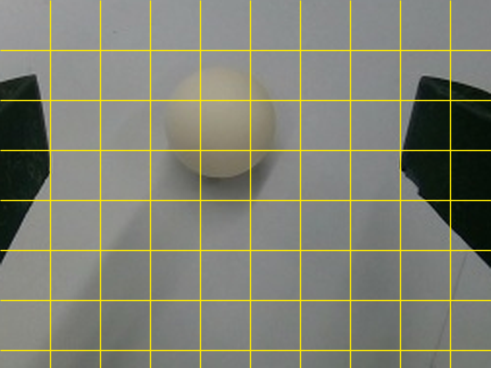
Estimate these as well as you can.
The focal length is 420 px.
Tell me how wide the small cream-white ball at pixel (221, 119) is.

38 mm.

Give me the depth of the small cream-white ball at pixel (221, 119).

137 mm.

